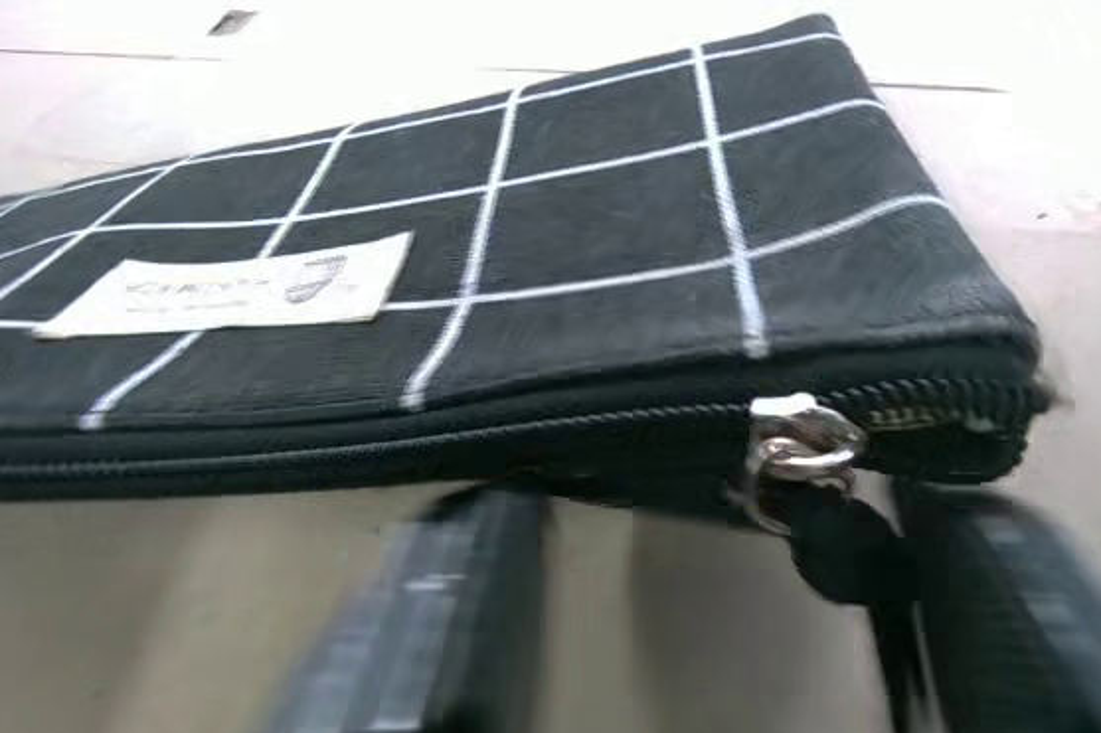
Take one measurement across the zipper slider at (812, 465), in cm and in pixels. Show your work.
Actual size ≈ 1.1 cm
Edge pixels: (746, 459), (852, 470)
Size in the image = √((852 − 746)² + (470 − 459)²) = 107 px
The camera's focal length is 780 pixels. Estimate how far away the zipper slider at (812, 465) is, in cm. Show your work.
Depth = focal length × actual size ÷ size in the image = 780 × 1.1 ÷ 107 = 8.0 cm
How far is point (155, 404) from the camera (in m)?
0.102
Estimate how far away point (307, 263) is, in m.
0.130
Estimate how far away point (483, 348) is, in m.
0.097
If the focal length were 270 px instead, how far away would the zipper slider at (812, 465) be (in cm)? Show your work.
Depth = focal length × actual size ÷ size in the image = 270 × 1.1 ÷ 107 = 2.8 cm
